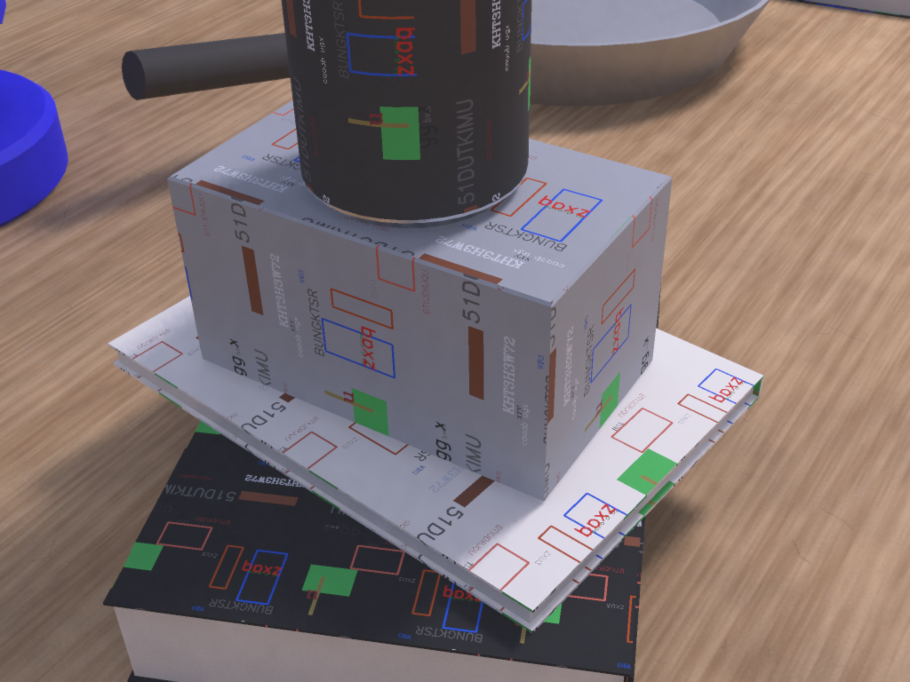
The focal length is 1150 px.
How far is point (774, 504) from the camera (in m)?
0.388
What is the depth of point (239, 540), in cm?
33.2
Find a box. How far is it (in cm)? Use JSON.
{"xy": [432, 308], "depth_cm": 31.0}
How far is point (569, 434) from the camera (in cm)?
32.9
